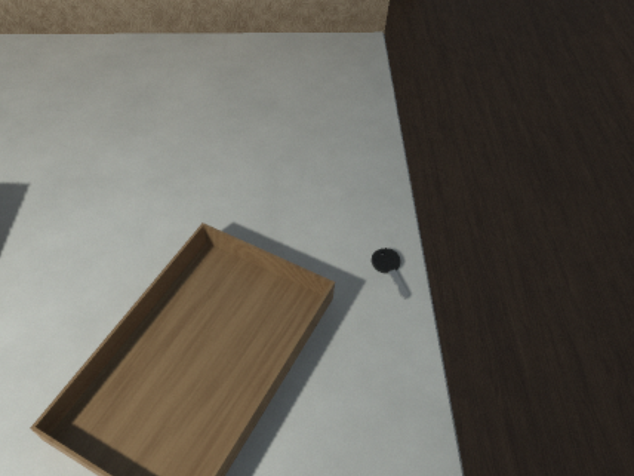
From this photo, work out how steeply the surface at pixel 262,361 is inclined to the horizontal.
about 0 degrees
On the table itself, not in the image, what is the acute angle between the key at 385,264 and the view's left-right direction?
about 61 degrees
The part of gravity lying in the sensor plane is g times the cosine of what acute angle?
about 51 degrees
